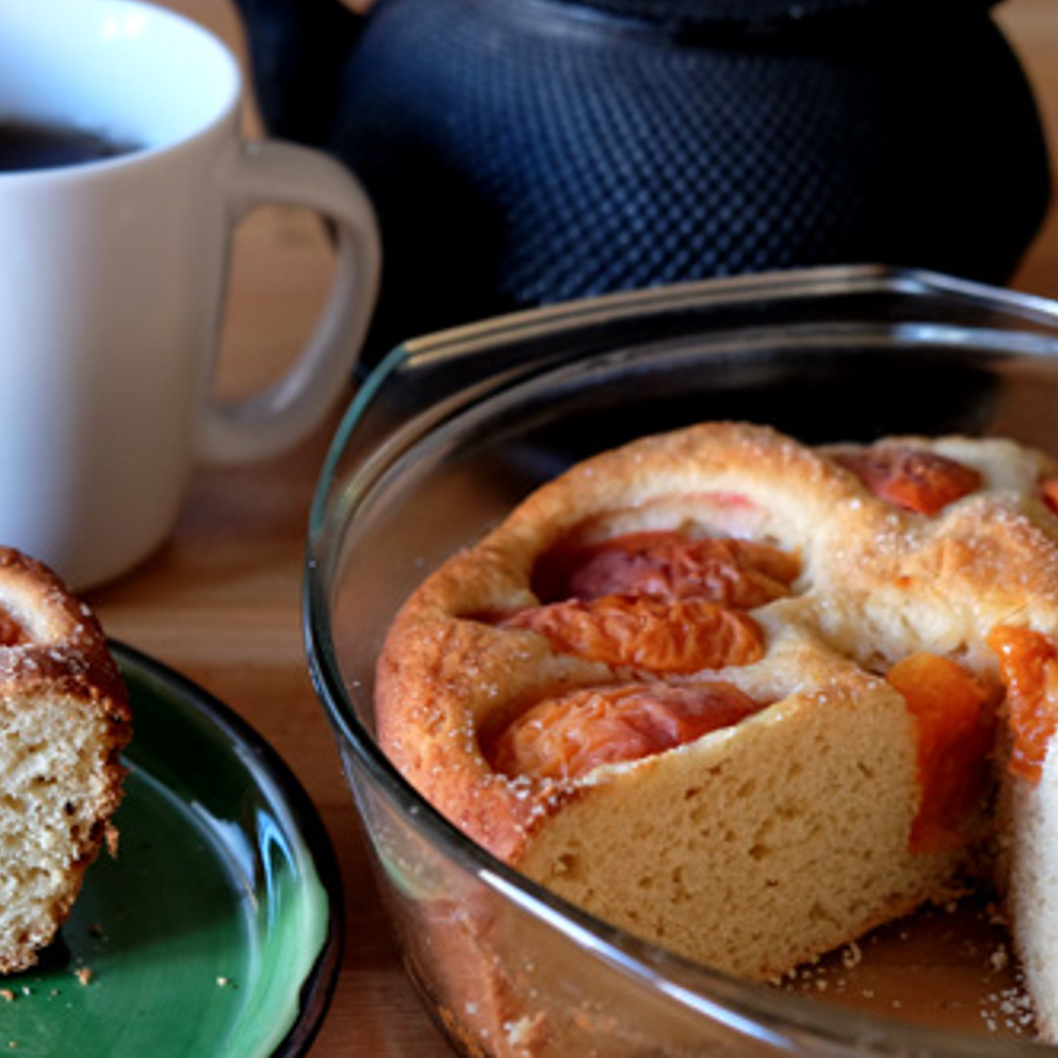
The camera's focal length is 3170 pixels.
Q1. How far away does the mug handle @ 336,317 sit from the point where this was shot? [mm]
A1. 547

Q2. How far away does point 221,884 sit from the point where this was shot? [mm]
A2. 464

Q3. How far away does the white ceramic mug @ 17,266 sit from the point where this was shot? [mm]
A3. 492

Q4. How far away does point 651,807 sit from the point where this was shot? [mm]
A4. 444

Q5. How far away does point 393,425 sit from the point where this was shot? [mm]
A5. 507

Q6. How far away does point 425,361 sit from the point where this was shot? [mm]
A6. 510

